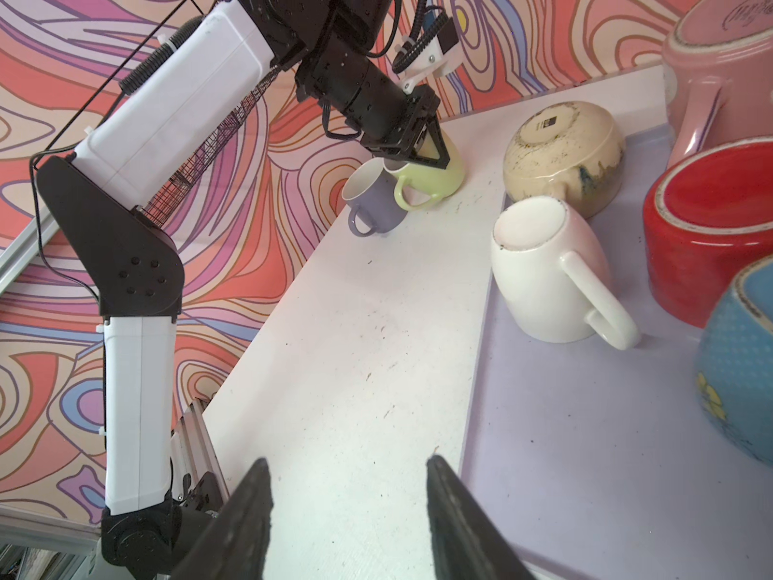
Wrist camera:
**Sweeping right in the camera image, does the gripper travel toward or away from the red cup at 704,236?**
toward

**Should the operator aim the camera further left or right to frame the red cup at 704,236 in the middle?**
right

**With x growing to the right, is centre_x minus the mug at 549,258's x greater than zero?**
no

